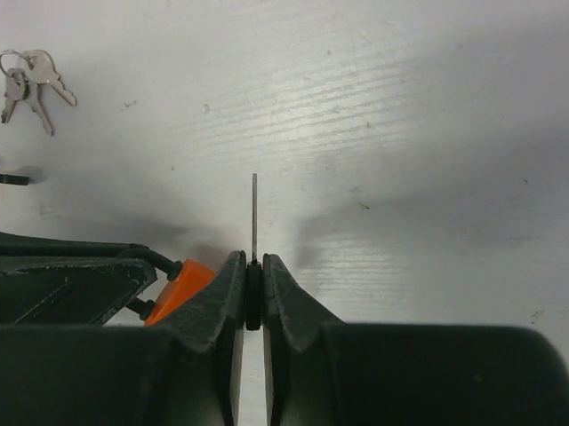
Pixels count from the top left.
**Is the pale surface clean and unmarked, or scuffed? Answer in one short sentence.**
It is scuffed, with scratches and small marks.

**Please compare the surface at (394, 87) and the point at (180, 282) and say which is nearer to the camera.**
the surface at (394, 87)

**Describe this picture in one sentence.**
A dark gripper reaches over a pale, scuffed surface, with a bunch of keys in the top left corner and an orange-and-black object partly in view at the left.

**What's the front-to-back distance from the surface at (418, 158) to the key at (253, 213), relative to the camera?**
0.031 meters

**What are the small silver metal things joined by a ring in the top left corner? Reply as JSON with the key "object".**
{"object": "keys"}

